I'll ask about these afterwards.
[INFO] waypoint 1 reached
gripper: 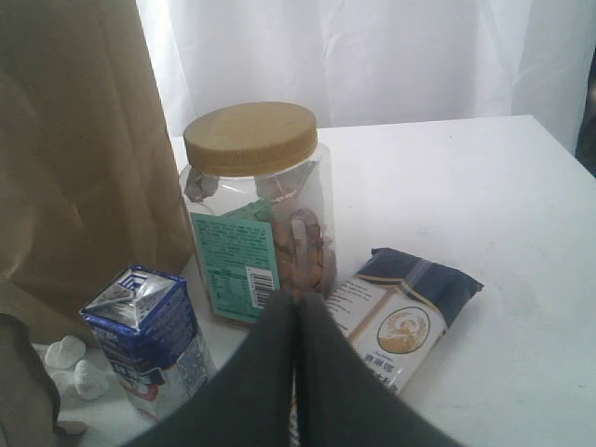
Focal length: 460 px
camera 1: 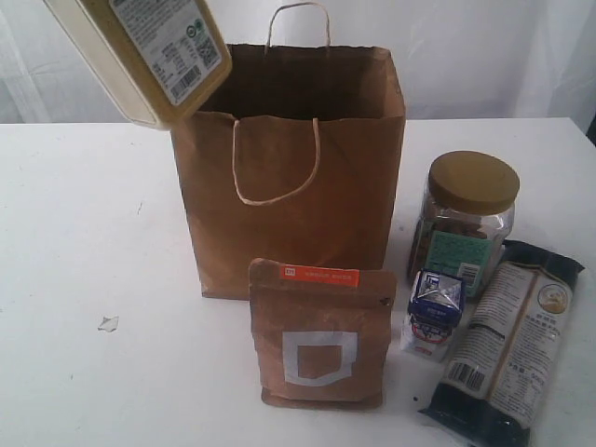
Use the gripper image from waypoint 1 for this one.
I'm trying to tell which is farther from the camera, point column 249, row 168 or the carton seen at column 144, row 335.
point column 249, row 168

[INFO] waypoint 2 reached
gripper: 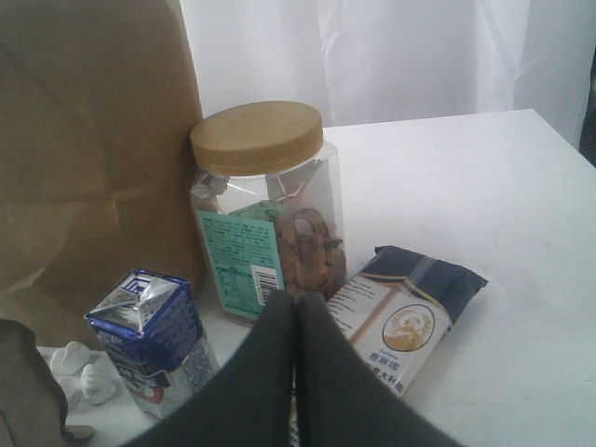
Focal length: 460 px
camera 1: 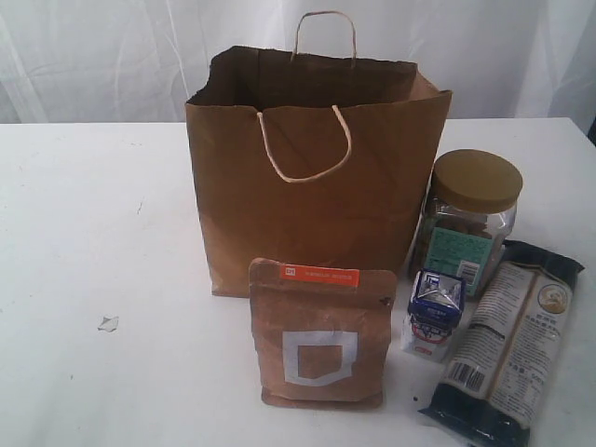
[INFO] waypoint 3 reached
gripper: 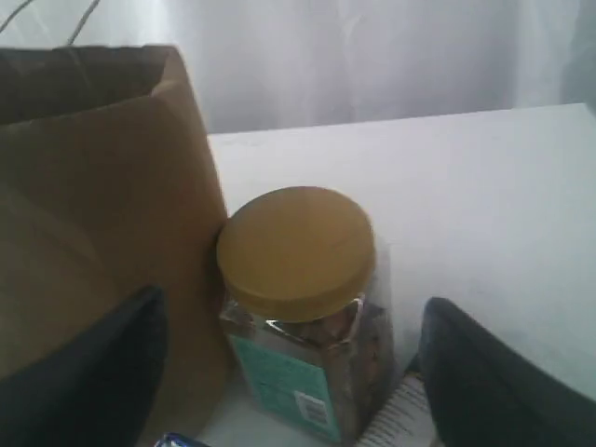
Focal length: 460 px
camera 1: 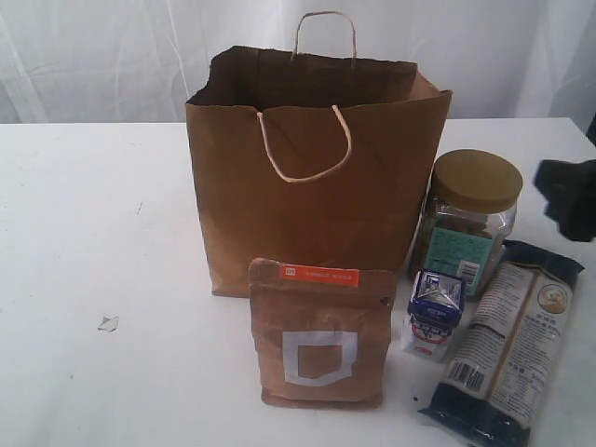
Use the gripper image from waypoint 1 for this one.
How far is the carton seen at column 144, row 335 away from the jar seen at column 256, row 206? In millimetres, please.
about 112 mm

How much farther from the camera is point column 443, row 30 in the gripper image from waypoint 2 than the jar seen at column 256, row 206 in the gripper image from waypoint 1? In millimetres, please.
420 mm

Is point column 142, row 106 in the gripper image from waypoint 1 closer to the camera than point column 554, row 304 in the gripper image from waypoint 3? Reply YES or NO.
YES

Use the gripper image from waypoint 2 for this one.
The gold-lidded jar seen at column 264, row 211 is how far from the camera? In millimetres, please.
about 322 mm

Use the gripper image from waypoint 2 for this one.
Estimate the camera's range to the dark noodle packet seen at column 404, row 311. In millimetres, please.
about 344 mm

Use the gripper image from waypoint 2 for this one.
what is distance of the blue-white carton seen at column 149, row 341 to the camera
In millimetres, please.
about 257 mm

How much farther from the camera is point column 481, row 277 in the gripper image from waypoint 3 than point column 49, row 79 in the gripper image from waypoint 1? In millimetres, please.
153 mm

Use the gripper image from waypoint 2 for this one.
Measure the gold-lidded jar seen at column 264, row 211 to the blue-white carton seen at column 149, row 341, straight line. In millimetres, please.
about 114 mm

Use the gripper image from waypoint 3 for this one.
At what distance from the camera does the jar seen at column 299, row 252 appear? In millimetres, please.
about 270 mm

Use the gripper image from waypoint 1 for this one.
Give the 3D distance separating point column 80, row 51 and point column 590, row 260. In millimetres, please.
about 441 mm

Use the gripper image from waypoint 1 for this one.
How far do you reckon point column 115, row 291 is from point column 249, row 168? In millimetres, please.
about 112 mm

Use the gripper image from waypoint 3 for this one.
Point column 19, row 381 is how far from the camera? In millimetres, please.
about 73 mm

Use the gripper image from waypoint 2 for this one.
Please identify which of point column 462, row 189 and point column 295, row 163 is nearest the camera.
point column 295, row 163

